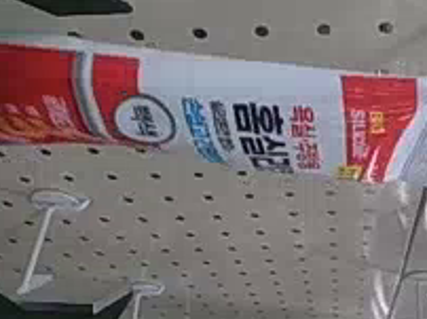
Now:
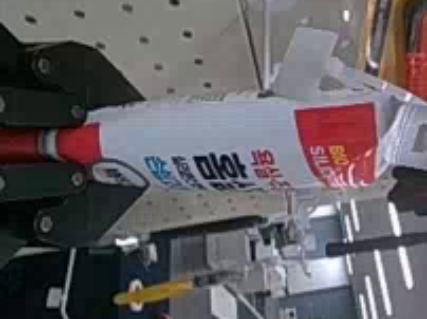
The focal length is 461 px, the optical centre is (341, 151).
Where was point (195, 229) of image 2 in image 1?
out of view
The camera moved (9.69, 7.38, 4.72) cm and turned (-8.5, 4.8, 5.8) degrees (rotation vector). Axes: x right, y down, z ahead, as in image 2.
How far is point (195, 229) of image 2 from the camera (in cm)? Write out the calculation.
In image 1: out of view, so can't triangulate
Estimated depth ≈ 39.4 cm
